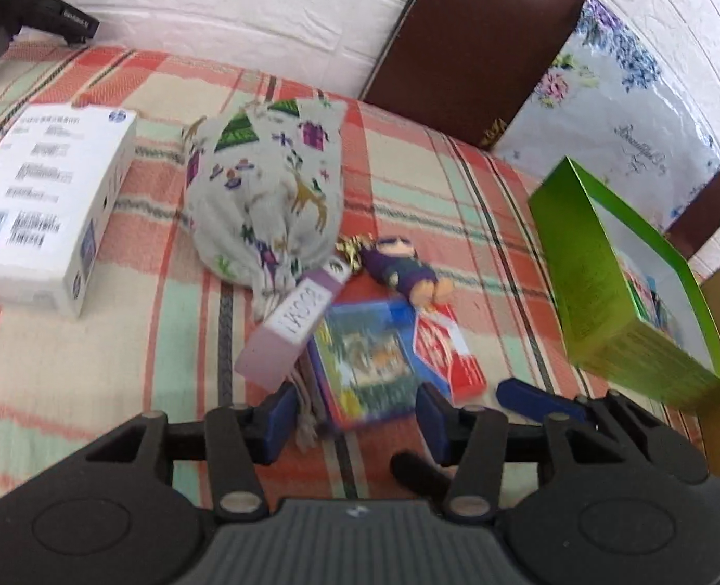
estimated 3D distance, point (464, 376) to point (625, 190): 52.8 cm
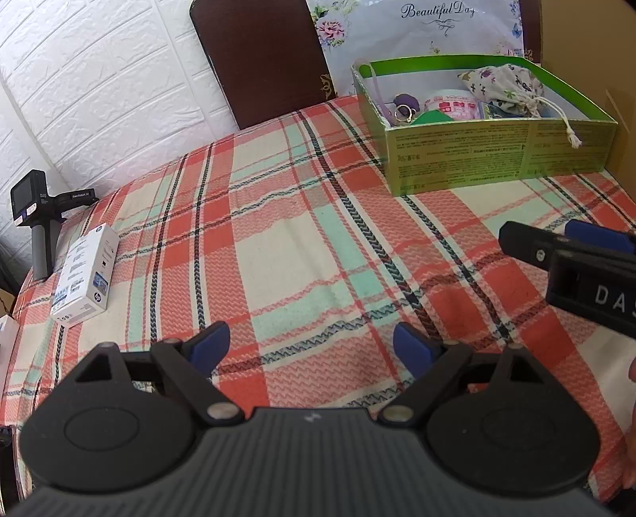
estimated 3D distance, point (284, 173) to point (404, 41): 33.9 cm
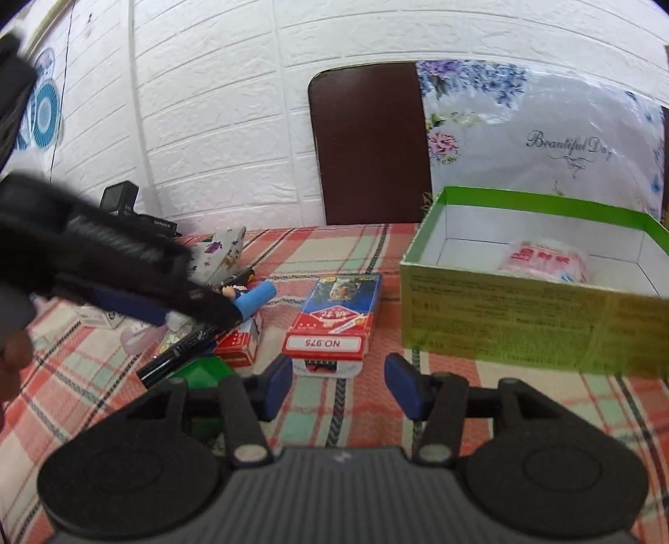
estimated 3D distance, point (152, 115) to point (159, 209): 20.0 cm
